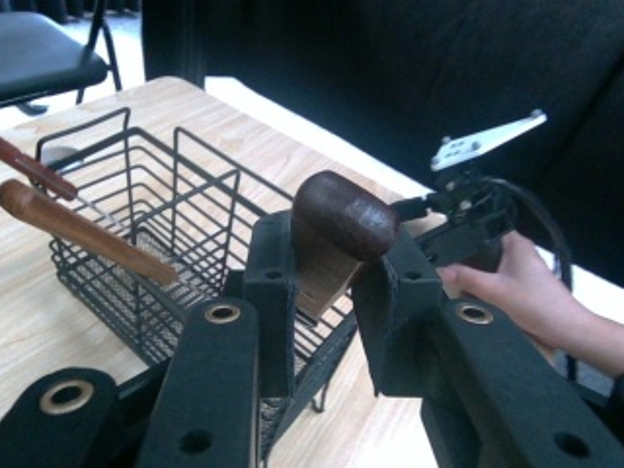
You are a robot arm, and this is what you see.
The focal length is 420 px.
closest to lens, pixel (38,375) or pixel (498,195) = pixel (38,375)
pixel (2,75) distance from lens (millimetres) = 827
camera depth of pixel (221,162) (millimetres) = 499
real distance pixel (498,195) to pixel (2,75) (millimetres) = 964
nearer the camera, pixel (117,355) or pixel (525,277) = pixel (117,355)
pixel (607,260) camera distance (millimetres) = 1169
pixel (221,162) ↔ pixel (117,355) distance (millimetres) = 267
